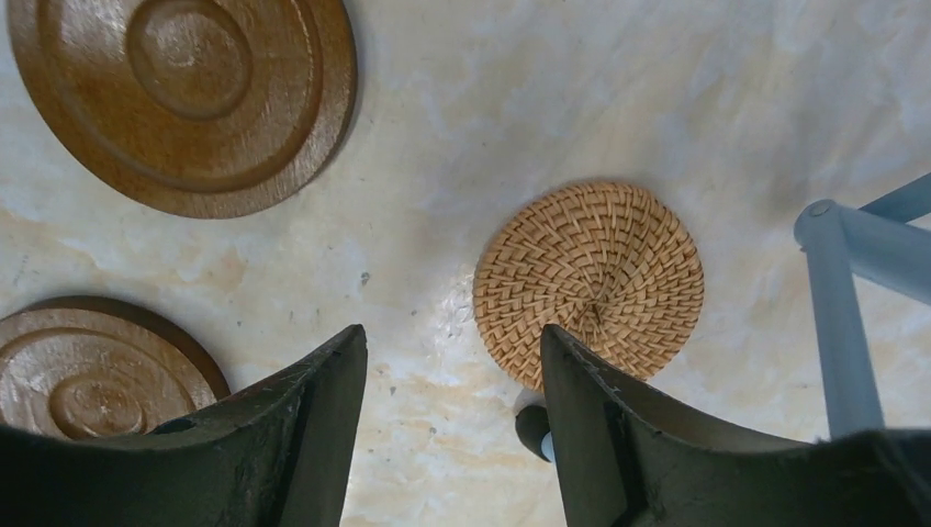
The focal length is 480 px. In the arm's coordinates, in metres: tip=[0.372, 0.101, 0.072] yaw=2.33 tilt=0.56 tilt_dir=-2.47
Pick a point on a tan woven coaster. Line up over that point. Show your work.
Tan woven coaster: at (590, 266)
Where the gripper would land: (448, 275)
Gap right in the image ≈ 0.058 m
Gap up in the image ≈ 0.006 m
Image right, in the arm's axes = (cos(yaw), sin(yaw)) = (cos(2.33), sin(2.33)) = (-0.688, 0.725)
Image up, in the arm's axes = (-sin(yaw), cos(yaw)) = (-0.725, -0.688)
Move = gap right × image right + gap up × image up = 0.058 × (-0.688, 0.725) + 0.006 × (-0.725, -0.688) = (-0.044, 0.038) m
New position = tip + move = (0.372, 0.101) + (-0.044, 0.038) = (0.328, 0.139) m
Distance to move = √((-0.044)² + 0.038²) = 0.058 m
Lined up before moving (within 0.02 m)? 0.058 ≥ 0.02, so no
